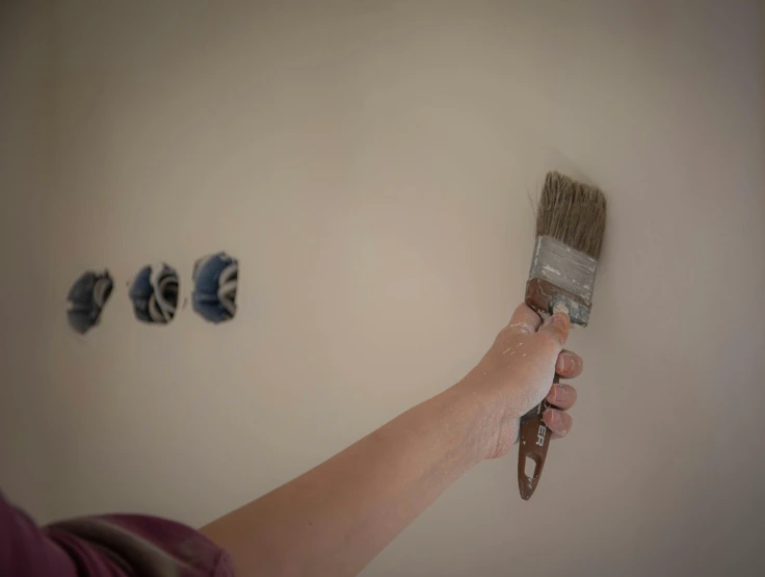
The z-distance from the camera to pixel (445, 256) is 59 centimeters.
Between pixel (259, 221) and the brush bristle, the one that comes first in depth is the brush bristle.
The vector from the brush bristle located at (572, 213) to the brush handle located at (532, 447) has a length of 17 centimeters.
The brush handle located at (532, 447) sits 50 centimeters from the camera.
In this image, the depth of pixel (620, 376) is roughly 54 centimeters.
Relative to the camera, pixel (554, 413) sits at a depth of 50 centimeters.
